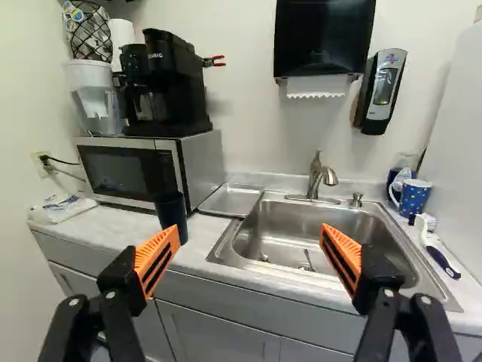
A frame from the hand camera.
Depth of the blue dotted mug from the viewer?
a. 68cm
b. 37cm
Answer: a.
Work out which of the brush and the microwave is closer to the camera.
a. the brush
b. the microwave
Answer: a.
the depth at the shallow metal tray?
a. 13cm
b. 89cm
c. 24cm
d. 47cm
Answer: b.
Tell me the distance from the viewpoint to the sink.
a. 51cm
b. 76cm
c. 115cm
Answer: a.
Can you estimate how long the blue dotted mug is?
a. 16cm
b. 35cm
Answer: a.
